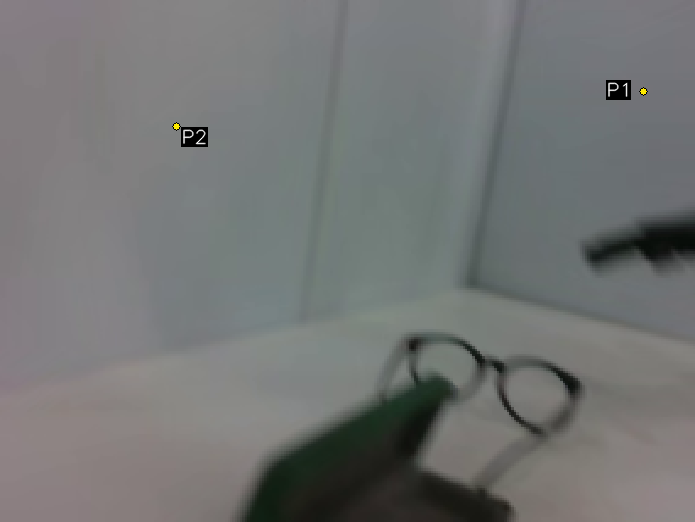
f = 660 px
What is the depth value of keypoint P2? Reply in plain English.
Around 530 millimeters.
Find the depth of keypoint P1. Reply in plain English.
It's about 851 millimeters away.
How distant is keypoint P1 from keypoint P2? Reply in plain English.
Roughly 618 millimeters.
